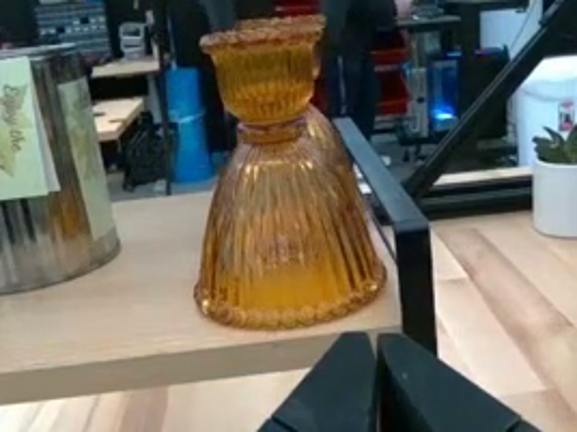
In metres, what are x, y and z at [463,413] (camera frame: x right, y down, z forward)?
(0.019, 0.021, 0.074)

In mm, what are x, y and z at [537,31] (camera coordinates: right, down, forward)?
(263, -195, 736)

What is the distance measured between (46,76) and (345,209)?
5.06 inches

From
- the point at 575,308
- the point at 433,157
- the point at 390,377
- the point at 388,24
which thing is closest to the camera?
the point at 390,377

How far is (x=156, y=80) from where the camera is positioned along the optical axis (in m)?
3.247

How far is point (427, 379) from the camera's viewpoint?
8.4 cm

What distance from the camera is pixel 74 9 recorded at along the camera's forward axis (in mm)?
3430

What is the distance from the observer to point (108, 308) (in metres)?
0.252

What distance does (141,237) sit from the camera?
1.071 ft

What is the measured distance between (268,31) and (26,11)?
11.648 feet

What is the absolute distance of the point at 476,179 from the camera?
0.799 meters

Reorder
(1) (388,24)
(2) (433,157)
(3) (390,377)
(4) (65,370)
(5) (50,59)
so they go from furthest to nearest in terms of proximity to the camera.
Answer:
(1) (388,24), (2) (433,157), (5) (50,59), (4) (65,370), (3) (390,377)

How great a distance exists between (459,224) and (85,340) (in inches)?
23.30

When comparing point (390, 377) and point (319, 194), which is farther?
point (319, 194)

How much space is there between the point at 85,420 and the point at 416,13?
10.159 feet

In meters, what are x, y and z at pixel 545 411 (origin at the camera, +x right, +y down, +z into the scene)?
(0.155, 0.118, 0.408)

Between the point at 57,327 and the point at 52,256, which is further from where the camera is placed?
the point at 52,256

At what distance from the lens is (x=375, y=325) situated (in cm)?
21.3

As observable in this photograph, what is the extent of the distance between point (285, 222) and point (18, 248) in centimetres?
11.8

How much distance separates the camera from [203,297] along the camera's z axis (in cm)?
24.0

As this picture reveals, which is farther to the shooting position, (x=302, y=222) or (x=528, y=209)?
(x=528, y=209)

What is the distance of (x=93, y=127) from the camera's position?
0.978 ft

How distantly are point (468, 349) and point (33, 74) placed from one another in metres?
0.351
